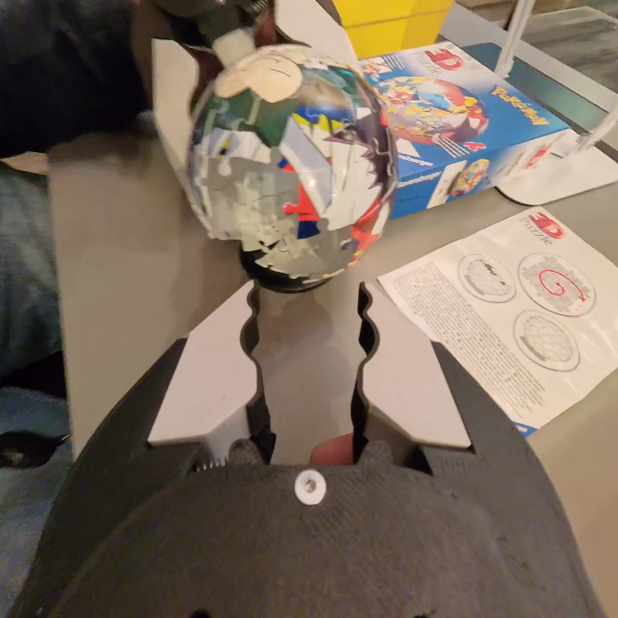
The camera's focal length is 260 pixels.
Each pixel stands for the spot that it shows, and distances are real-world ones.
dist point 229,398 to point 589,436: 24 centimetres.
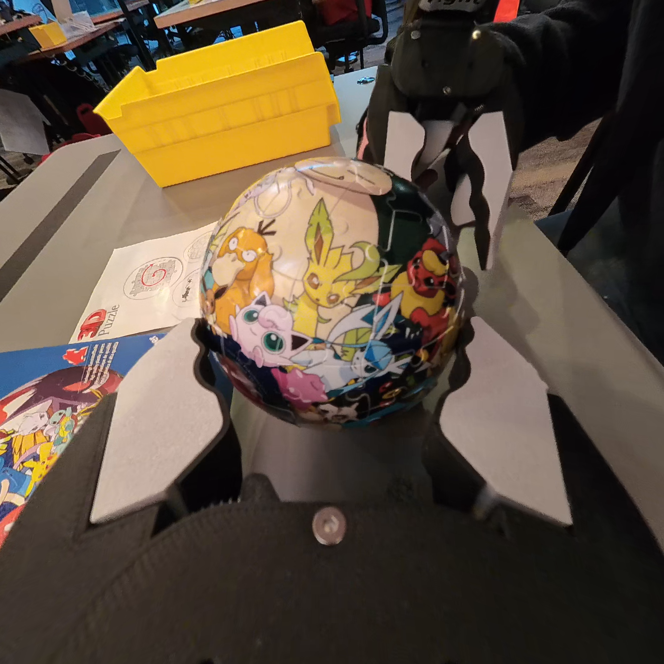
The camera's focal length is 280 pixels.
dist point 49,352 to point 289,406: 19 centimetres.
